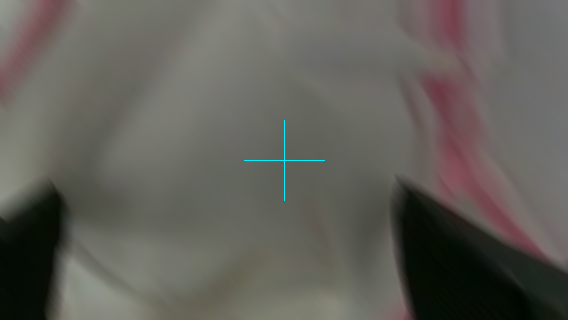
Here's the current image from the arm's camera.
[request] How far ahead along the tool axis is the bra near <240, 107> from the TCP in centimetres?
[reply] 2.1
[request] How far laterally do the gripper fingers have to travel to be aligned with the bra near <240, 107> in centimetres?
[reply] right: 0.3
